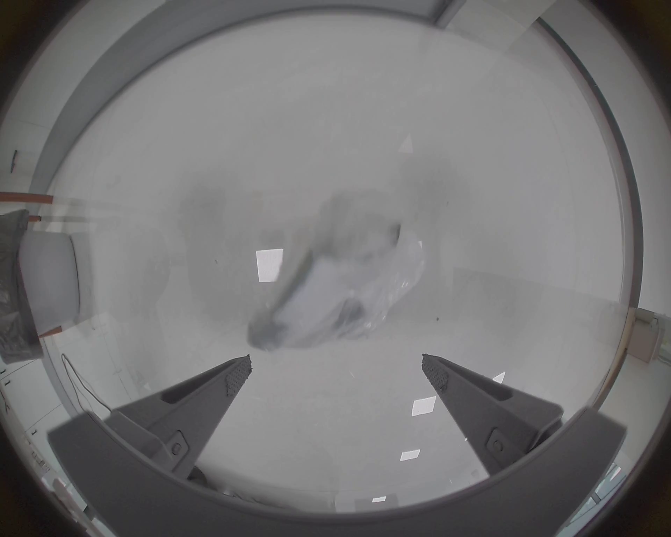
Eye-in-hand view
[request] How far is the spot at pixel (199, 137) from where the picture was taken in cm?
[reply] ~12.8 centimetres
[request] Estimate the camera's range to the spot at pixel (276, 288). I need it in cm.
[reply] ~14.3 centimetres
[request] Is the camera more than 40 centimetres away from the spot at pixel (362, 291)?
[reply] no
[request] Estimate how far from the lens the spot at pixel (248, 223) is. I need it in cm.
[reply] ~13.8 centimetres
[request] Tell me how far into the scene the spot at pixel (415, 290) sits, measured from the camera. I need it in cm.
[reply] ~14.5 centimetres
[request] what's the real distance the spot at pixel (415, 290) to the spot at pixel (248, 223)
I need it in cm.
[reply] ~15.0 centimetres
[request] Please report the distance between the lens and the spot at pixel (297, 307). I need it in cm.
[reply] ~14.5 centimetres
